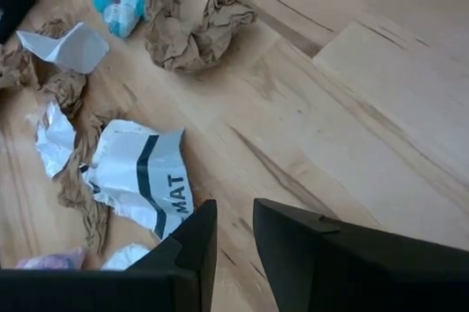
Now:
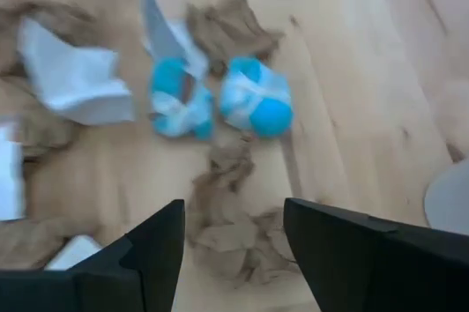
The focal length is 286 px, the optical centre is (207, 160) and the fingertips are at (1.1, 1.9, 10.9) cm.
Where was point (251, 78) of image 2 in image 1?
out of view
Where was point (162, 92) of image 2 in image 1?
[105, 8]
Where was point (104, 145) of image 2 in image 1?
[104, 73]
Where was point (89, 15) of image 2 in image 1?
[56, 19]
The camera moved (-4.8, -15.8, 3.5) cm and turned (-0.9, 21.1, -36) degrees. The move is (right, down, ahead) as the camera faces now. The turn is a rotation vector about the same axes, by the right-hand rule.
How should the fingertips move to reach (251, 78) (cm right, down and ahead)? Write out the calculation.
Match in image 1: out of view, so can't triangulate
Depth by eye ≈ 19.5 cm
Right of the camera = (x − centre x) × depth / focal length = (251 − 207) × 19.5 / 286 = 3.0 cm
Down from the camera = (y − centre y) × depth / focal length = (78 − 160) × 19.5 / 286 = -5.6 cm
From the fingertips = (right, down, depth) − fingertips = (3.0, -5.6, 19.5) − (1.1, 1.9, 10.9) = (1.9, -7.5, 8.6) cm
Between the fingers? no
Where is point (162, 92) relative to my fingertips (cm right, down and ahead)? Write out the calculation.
Match in image 1: (105, 8)
Lens distortion: small
Corrected for the turn = (105, 8) rotated by (0.9, -21.1, 36) degrees = (111, -91)
Disparity in y = -91 − 92 = -183 px
Pixels from centre = -91 − 160 = -251 px
Depth = (focal length × move down − pixels from centre × move ahead) / disparity = (286 × (-15.8) − (-251) × 3.5) / (-183) = (-4518.8 − (-878.5)) / (-183) = -3640.3 / (-183) = 19.9 cm
Right of the camera = (x − centre x) × depth / focal length = (162 − 207) × 19.9 / 286 = -3.1 cm
Down from the camera = (y − centre y) × depth / focal length = (92 − 160) × 19.9 / 286 = -4.7 cm
From the fingertips = (right, down, depth) − fingertips = (-3.1, -4.7, 19.9) − (1.1, 1.9, 10.9) = (-4.2, -6.6, 9.0) cm
Between the fingers? no
